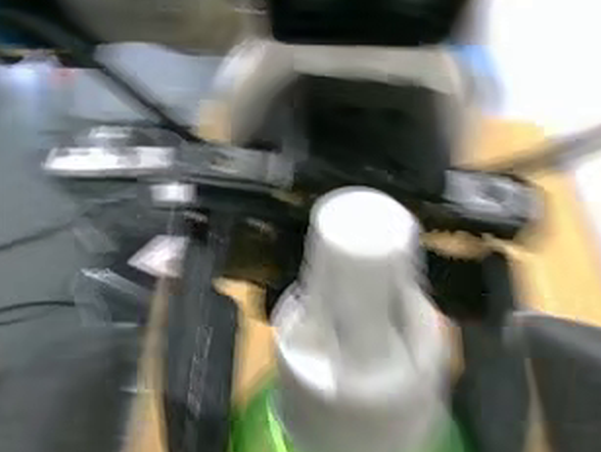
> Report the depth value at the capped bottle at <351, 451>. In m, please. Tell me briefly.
Looking through the camera, the capped bottle at <351, 451> is about 0.104 meters away.
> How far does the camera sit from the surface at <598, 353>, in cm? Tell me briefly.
The camera is separated from the surface at <598, 353> by 8.9 centimeters.
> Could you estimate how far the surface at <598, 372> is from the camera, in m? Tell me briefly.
The camera is separated from the surface at <598, 372> by 0.086 meters.
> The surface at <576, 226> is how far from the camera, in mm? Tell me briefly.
The surface at <576, 226> appears at a camera distance of 562 millimeters.
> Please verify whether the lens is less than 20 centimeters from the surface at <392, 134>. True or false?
True
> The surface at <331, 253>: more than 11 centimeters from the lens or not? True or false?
False
